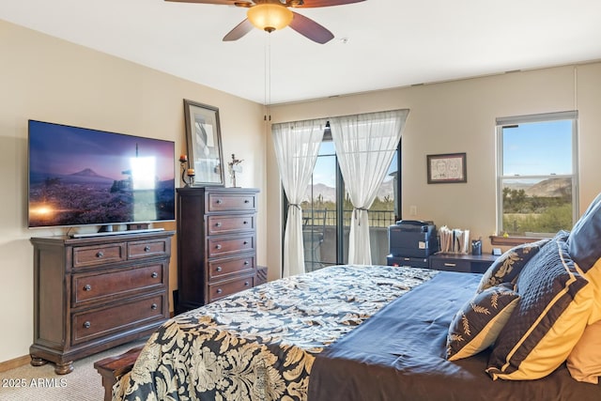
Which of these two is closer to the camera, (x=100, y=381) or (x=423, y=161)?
(x=100, y=381)

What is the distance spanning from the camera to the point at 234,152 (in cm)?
525

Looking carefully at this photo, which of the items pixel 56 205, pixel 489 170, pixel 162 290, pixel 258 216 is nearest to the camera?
pixel 56 205

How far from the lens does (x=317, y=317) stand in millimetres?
1937

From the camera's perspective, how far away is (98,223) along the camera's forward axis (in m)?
3.42

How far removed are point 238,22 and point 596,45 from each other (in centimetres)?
311

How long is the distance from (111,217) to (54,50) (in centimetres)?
147

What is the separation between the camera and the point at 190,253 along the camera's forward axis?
14.1 ft

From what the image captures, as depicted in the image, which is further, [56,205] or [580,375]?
[56,205]

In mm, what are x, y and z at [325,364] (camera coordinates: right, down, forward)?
(89, 587, 1447)

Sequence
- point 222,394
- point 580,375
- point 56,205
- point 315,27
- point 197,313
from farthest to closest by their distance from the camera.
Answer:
1. point 56,205
2. point 315,27
3. point 197,313
4. point 222,394
5. point 580,375

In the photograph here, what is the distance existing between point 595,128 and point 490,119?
94 centimetres

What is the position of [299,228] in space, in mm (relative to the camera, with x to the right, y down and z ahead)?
(-19, 387, 5566)

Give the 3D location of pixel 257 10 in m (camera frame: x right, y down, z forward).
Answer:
(-0.25, -1.09, 2.32)

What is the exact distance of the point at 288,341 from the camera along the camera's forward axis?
1602 millimetres

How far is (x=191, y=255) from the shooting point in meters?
4.30

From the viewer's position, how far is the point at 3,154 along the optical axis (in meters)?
3.09

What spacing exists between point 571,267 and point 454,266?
2.75m

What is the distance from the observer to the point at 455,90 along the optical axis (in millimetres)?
4586

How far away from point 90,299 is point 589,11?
14.1 ft

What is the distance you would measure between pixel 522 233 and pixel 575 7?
7.53ft

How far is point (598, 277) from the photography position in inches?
51.5

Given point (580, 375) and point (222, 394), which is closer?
point (580, 375)
